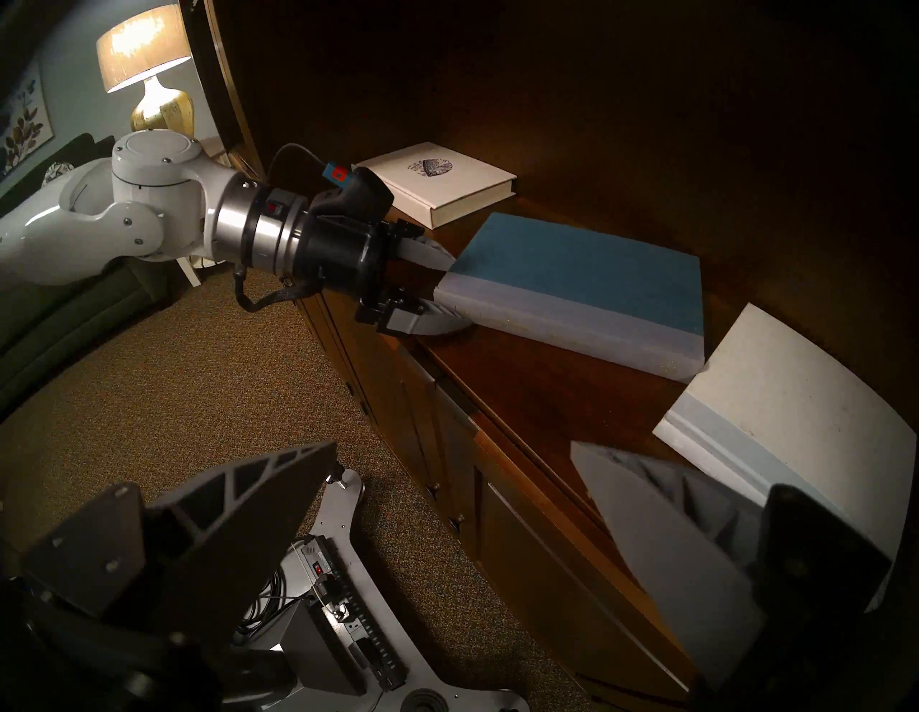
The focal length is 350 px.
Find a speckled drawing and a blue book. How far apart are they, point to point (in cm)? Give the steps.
Speckled drawing: at (432, 167), depth ≈ 53.7 cm
Blue book: at (611, 298), depth ≈ 31.2 cm
Gap in the image plane ≈ 30.3 cm
Depth gap = 53.7 − 31.2 = 22.5 cm
Total distance = √(gap in the image plane² + depth gap²) = √(30.3² + 22.5²) = 37.7 cm
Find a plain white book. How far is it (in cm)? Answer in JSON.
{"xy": [773, 411], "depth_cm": 23.4}
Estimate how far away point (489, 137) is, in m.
0.504
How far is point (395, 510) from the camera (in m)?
0.961
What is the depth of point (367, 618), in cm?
70.3
